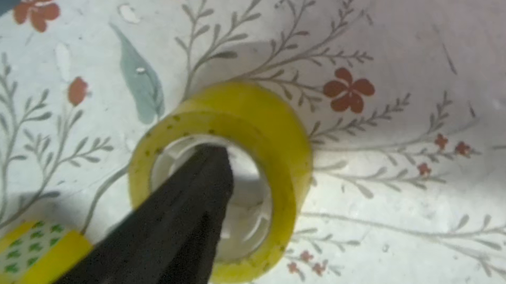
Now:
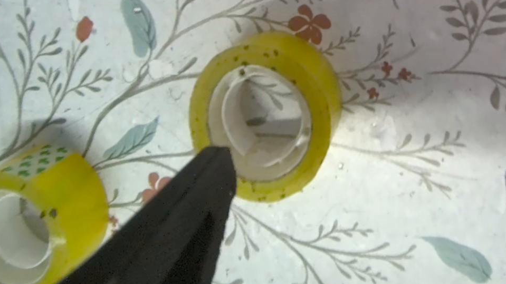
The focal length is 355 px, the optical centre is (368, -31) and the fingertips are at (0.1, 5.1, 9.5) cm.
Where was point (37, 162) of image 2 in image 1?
[27, 250]
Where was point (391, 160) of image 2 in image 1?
[444, 243]
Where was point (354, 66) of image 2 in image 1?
[402, 138]
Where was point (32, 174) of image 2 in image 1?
[23, 268]
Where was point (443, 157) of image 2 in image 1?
[505, 240]
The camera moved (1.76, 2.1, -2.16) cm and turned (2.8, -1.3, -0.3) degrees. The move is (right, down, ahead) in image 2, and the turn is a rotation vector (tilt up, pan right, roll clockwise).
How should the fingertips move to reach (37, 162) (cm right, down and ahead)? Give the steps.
In image 1: (27, 250)
Lens distortion: small
Corrected for the turn = (27, 250) rotated by (-2.8, 1.3, 0.3) degrees = (27, 271)
Parallax in y = 271 − 162 = 109 px
Pixels from centre = 271 − (-31) = 302 px
Depth = (focal length × move down − pixels from centre × move ahead) / parallax = (355 × 2.1 − 302 × (-2.16)) / 109 = (745.5 − (-652.32)) / 109 = 1397.82 / 109 = 12.8 cm
Right of the camera ≈ -12.0 cm
Down from the camera ≈ 6.5 cm
Offset = (right, down, depth) − fingertips = (-12.0, 6.5, 12.8) − (0.1, 5.1, 9.5) = (-12.1, 1.4, 3.3) cm
Is that point where the fingertips would close? no
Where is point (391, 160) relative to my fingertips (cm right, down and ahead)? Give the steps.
In image 1: (444, 243)
Lens distortion: small
Corrected for the turn = (444, 243) rotated by (-2.8, 1.3, 0.3) degrees = (454, 274)
Parallax in y = 274 − 160 = 114 px
Pixels from centre = 274 − (-31) = 305 px
Depth = (focal length × move down − pixels from centre × move ahead) / parallax = (355 × 2.1 − 305 × (-2.16)) / 114 = (745.5 − (-658.8)) / 114 = 1404.3 / 114 = 12.3 cm
Right of the camera ≈ 0.8 cm
Down from the camera ≈ 6.2 cm
Offset = (right, down, depth) − fingertips = (0.8, 6.2, 12.3) − (0.1, 5.1, 9.5) = (0.7, 1.1, 2.8) cm
Is that point where the fingertips would close? no
